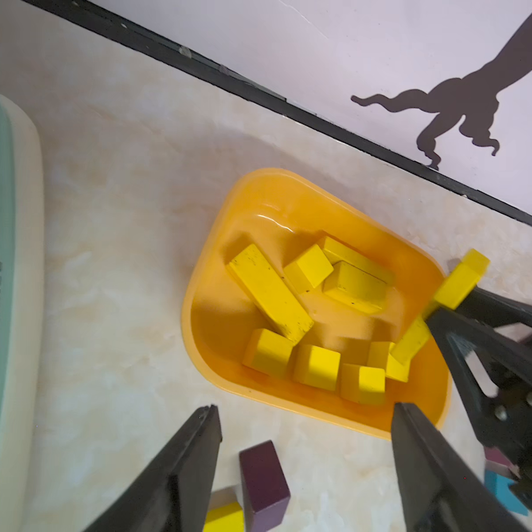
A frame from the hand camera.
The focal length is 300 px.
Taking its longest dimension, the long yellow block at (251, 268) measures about 0.09 m.
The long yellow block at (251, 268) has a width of 0.03 m.
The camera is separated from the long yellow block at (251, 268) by 0.26 m.
